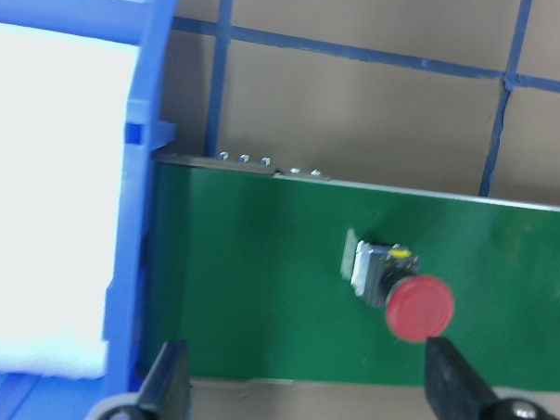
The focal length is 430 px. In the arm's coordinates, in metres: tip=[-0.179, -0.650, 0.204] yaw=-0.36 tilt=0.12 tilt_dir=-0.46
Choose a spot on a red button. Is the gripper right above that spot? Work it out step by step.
Red button: at (419, 311)
Spot straight below the gripper: (265, 259)
Error right in the picture ≈ 0.085 m
Error up in the picture ≈ -0.022 m
Picture right, in the arm's axes = (cos(yaw), sin(yaw)) = (cos(-0.36), sin(-0.36)) = (0.936, -0.352)
Picture up, in the arm's axes = (-sin(yaw), cos(yaw)) = (0.352, 0.936)
Move = error right × picture right + error up × picture up = 0.085 × (0.936, -0.352) + (-0.022) × (0.352, 0.936) = (0.072, -0.051) m
Target = tip + move = (-0.179, -0.650) + (0.072, -0.051) = (-0.107, -0.701) m
Distance to move = √(0.072² + (-0.051)²) = 0.088 m
Lined up (within 0.02 m)? 0.088 ≥ 0.02, so no
